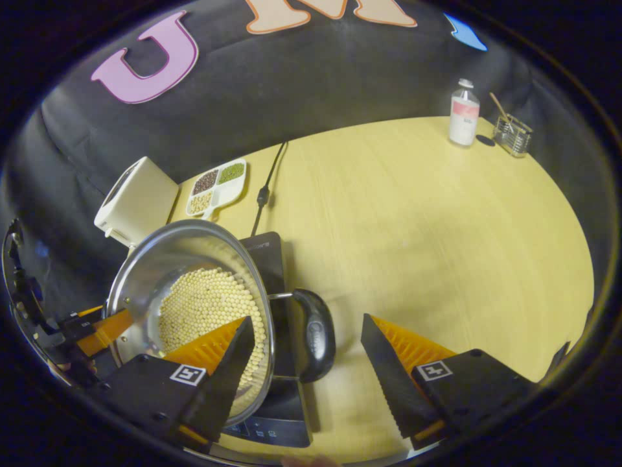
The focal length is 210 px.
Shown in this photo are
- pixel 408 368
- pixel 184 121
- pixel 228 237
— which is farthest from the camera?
pixel 184 121

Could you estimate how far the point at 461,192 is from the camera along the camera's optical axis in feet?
0.932

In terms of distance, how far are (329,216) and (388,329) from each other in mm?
236

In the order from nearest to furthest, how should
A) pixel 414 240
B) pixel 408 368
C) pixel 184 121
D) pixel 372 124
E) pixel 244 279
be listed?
1. pixel 408 368
2. pixel 244 279
3. pixel 414 240
4. pixel 184 121
5. pixel 372 124

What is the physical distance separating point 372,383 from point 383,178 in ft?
1.179

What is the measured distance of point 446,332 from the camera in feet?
0.616

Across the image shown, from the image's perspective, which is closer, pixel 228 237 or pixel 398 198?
pixel 228 237

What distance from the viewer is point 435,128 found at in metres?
0.396

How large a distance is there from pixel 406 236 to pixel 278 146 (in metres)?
0.393

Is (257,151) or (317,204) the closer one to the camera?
(317,204)

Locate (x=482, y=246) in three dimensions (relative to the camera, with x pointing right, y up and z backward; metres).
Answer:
(0.254, -0.019, -0.229)

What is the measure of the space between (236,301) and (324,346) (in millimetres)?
127

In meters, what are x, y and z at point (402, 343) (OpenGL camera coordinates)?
(0.055, -0.073, -0.098)

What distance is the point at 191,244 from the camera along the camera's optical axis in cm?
22.3

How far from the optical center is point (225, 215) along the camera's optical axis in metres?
0.382

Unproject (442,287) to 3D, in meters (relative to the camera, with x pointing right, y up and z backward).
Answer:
(0.170, -0.078, -0.222)

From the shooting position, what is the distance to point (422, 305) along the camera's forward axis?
217 millimetres

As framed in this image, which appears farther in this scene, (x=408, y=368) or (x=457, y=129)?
(x=457, y=129)

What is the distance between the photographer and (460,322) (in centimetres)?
18.7

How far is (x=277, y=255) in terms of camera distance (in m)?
0.242

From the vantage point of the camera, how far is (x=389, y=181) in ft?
1.104

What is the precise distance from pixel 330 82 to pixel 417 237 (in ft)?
1.301

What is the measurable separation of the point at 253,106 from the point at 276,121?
0.076m
